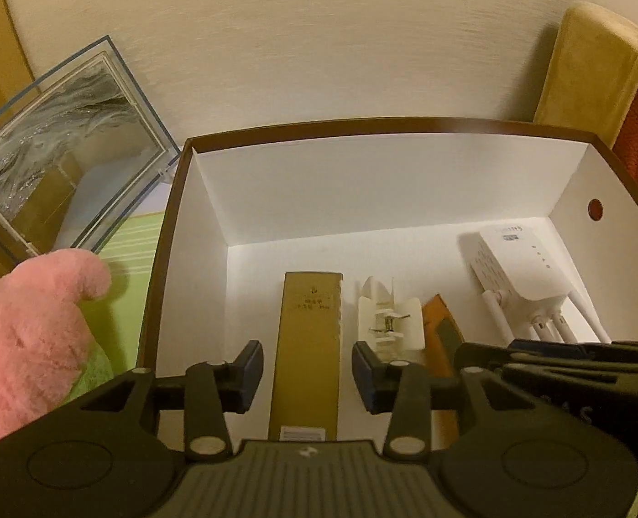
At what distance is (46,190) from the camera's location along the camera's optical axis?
232mm

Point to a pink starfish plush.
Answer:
[15, 340]

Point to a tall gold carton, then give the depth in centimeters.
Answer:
(308, 354), 17.7 centimeters

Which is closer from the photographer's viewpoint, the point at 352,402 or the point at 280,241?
the point at 352,402

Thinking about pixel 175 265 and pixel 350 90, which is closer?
pixel 175 265

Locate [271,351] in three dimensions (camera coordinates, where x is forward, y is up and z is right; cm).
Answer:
(23.9, -6.7, -3.4)

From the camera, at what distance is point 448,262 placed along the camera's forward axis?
0.278m

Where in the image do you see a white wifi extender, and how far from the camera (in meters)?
[522,267], 0.223 meters

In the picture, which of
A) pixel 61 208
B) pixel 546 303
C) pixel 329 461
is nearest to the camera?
pixel 329 461

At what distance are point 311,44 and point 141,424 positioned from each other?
0.375 metres

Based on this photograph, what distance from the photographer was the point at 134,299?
10.44 inches

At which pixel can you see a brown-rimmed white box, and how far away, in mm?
(189, 230), 193 mm

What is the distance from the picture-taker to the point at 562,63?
273 millimetres

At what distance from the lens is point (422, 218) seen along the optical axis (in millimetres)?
290

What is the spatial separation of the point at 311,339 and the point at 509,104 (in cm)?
44.2

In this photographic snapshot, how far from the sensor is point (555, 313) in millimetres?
205

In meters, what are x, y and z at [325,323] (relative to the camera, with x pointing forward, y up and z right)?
(0.187, -0.036, 0.004)

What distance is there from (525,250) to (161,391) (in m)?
0.263

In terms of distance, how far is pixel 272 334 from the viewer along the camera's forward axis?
0.247 metres

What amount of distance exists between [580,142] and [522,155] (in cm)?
6.8

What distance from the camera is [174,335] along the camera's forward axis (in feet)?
0.496
